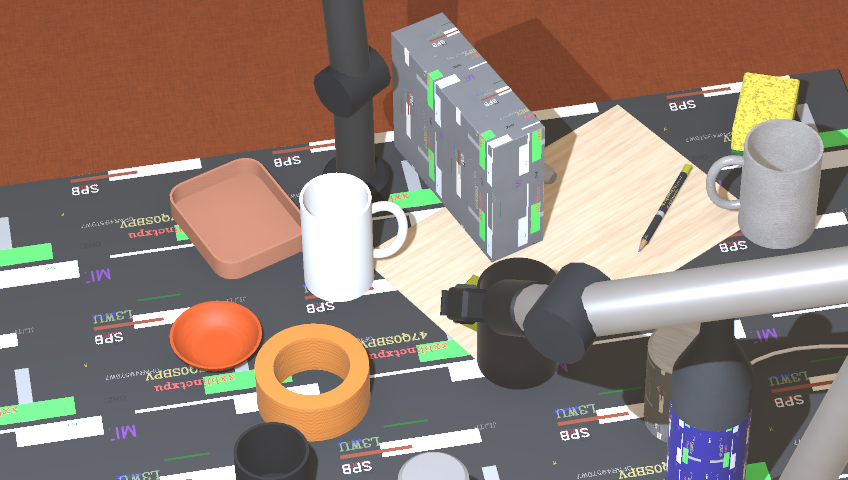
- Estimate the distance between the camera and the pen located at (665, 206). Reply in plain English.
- Its depth is about 3.25 m.
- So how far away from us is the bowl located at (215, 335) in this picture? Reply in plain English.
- Close to 3.14 m.
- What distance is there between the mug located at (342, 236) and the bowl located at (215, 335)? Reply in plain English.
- Around 0.17 m, point to point.
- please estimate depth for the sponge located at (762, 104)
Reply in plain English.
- It's about 3.31 m away.
